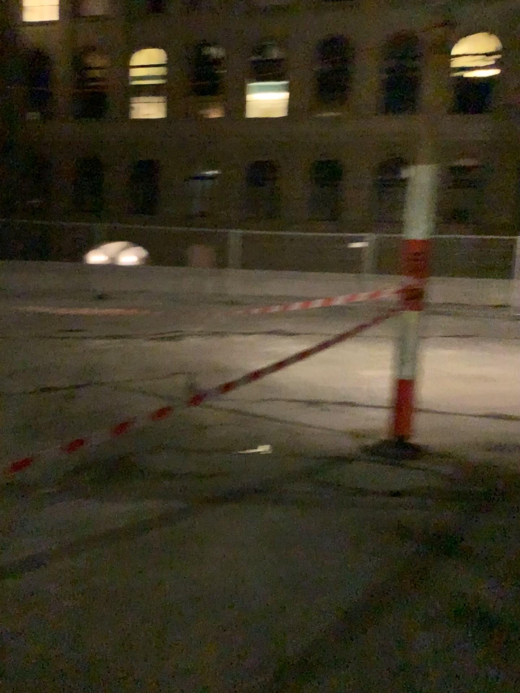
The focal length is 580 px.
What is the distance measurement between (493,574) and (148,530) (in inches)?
63.0

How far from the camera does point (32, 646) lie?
6.59ft

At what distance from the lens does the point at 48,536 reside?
2799 millimetres

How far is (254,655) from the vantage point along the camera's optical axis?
1.98 metres

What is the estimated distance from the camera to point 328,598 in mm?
2309

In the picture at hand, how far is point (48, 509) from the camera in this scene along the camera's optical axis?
3.08 metres

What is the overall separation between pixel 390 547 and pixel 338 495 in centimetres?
60

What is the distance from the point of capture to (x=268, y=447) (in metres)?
4.08

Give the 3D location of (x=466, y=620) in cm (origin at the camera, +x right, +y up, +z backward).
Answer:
(79, -107, -219)

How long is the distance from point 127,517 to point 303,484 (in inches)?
41.4

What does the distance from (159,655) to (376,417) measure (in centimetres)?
315

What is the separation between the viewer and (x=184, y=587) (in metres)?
2.38

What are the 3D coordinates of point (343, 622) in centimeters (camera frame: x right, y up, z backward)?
(32, -106, -216)

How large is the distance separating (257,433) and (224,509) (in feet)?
4.21

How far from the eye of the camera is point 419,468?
374 cm

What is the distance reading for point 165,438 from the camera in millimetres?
4211

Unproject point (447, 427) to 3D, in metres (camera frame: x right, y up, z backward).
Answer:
(1.50, -0.71, -4.61)
